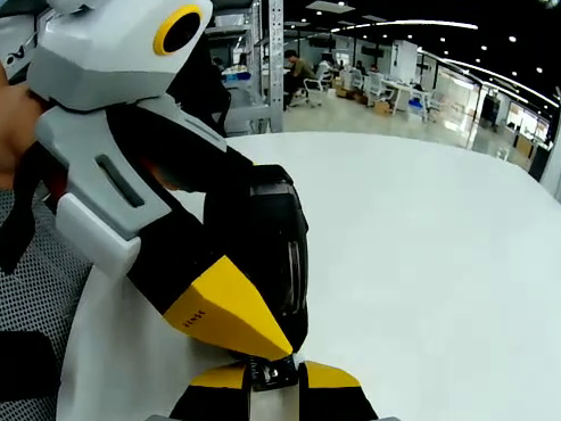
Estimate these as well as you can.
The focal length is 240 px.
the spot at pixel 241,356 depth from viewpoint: 12 cm
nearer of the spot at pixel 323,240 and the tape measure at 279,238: the tape measure at 279,238
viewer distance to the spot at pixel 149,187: 8 cm
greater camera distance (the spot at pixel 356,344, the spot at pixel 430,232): the spot at pixel 430,232
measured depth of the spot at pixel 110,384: 9 cm
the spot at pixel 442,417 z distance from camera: 8 cm
